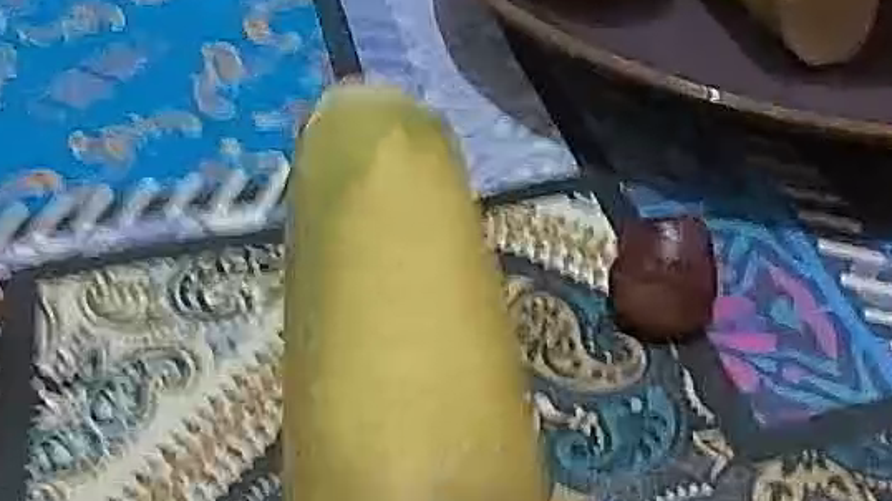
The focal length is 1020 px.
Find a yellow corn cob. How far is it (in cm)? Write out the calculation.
Position in the image: (410, 379)
Edge pixels: (283, 395), (531, 390)
Span in the image = √((531 - 283)² + (395 - 390)²) = 248 px
Actual span ≈ 3.4 cm
Depth = focal length × actual span / span in the image = 1020 × 3.4 / 248 = 14.0 cm
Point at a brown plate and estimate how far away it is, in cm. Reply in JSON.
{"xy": [760, 73], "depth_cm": 24.4}
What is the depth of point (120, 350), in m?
0.19
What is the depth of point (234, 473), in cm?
16.6
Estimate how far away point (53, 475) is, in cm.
16.5
